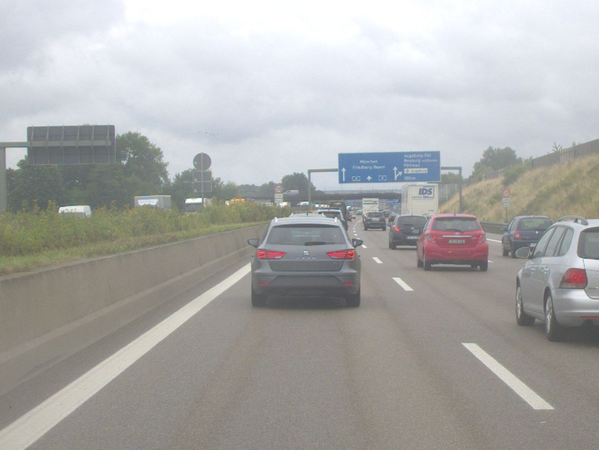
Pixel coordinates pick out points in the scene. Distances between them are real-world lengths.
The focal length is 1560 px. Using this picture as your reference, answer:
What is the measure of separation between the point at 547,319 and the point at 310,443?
9733 mm

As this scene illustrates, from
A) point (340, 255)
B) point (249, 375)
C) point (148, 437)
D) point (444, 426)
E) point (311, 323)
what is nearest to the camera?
point (148, 437)

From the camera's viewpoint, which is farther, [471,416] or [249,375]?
[249,375]

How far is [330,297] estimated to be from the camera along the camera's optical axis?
74.6 ft

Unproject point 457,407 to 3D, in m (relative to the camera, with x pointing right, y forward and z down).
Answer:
(1.24, 12.27, 1.42)

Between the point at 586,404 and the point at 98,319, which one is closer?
the point at 586,404

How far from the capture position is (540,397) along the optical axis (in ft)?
42.2

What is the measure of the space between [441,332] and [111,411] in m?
8.40

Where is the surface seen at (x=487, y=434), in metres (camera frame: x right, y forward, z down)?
(1.30, 10.73, 1.43)

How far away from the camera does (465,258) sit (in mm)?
38926

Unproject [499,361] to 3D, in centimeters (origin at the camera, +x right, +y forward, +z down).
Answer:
(205, 1593, 138)

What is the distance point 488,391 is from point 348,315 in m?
9.44

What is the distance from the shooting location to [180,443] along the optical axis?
33.7ft

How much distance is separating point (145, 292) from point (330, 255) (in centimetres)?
276

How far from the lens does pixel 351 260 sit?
22.8m

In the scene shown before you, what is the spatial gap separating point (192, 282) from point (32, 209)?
3154mm

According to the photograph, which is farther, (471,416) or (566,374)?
(566,374)

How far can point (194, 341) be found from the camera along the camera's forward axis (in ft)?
59.6

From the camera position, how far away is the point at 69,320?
620 inches

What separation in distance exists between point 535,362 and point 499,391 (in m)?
2.73

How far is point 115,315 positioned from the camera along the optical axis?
18.7 m

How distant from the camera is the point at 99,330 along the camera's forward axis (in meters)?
17.4

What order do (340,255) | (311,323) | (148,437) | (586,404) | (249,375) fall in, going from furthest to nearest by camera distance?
(340,255) → (311,323) → (249,375) → (586,404) → (148,437)
